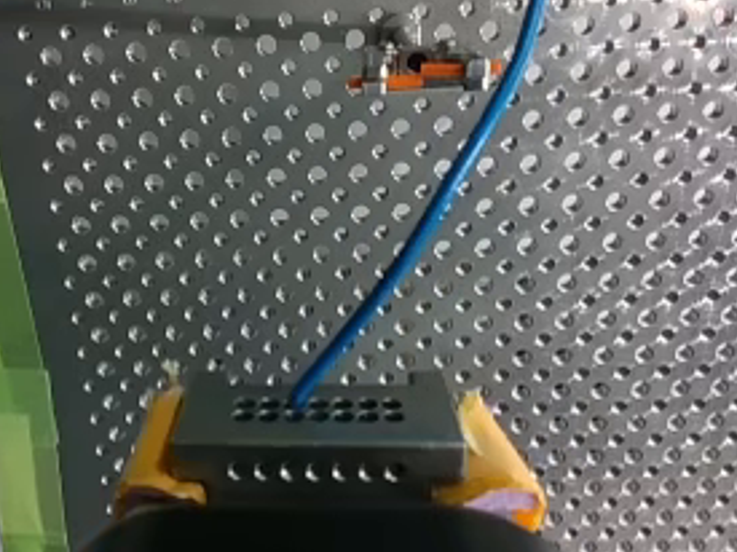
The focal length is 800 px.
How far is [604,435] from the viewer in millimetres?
439

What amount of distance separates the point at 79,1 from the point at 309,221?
5.66 inches

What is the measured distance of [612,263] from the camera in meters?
0.405

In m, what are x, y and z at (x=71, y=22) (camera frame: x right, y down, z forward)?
(-0.135, -0.115, 0.362)

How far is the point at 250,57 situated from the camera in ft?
1.210

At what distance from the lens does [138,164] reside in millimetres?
384

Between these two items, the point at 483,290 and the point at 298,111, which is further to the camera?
the point at 483,290

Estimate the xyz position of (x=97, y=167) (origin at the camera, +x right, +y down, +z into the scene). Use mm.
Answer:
(-131, -53, 384)

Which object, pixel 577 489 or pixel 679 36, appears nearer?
pixel 679 36

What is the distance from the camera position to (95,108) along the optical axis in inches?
14.76

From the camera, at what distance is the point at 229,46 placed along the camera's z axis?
36.8 centimetres

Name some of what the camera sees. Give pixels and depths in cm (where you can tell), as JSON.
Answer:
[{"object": "grey boxy plug", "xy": [317, 427]}, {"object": "orange clip", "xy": [427, 71], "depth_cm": 21.5}]

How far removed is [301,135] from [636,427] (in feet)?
0.770

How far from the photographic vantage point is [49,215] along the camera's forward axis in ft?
1.286

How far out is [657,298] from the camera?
1.354 ft

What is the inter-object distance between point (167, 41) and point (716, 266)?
282 mm

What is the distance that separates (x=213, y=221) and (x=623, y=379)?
0.225 meters

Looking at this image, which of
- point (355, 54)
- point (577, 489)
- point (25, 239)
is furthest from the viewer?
point (577, 489)
